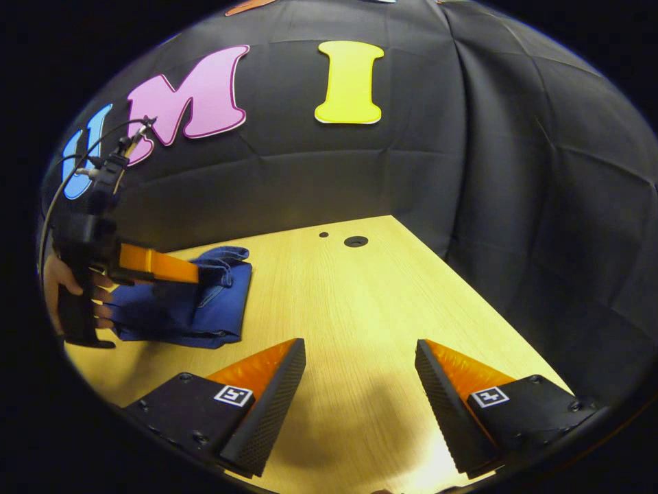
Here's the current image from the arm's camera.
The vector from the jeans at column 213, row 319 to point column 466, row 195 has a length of 67.0 centimetres.
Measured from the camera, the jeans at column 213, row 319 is 28.3 centimetres away.
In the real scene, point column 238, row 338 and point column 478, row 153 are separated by 69.0 centimetres, point to point.
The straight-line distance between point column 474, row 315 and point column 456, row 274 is 10.7 centimetres.
